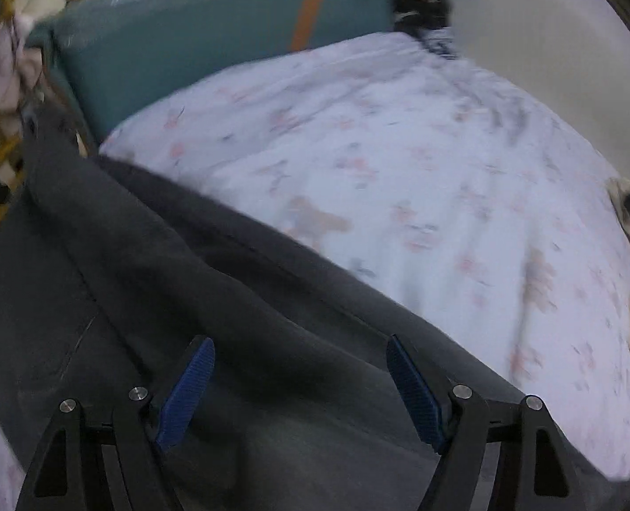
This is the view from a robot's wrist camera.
Depth comparison between the spot at pixel x=467, y=258 and the spot at pixel x=219, y=60: which is farther?
the spot at pixel x=219, y=60
what depth is the spot at pixel x=259, y=136 at
roughly 24.5 cm
Looking at this photo, is the spot at pixel x=173, y=307 farther from the camera than the spot at pixel x=257, y=461?
yep
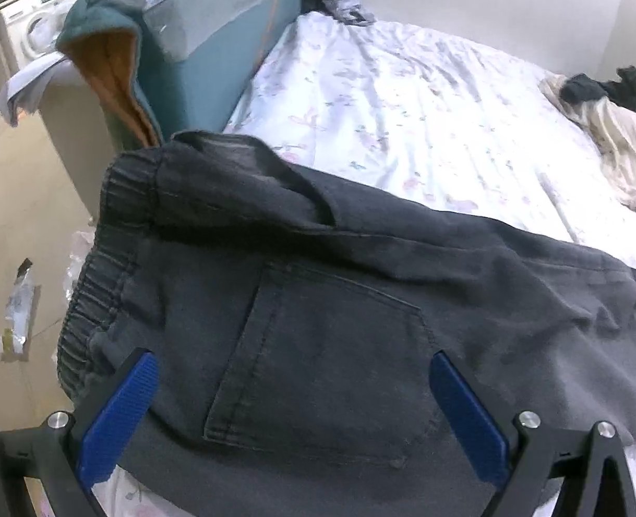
Depth comparison between the spot at pixel x=38, y=129 and the spot at pixel x=288, y=224: which is farther?
the spot at pixel x=38, y=129
what depth is the spot at pixel x=162, y=250 at
roughly 21.7 cm
Looking at this photo, is the spot at pixel x=327, y=229 farther from the camera than the spot at pixel x=508, y=262?
nope
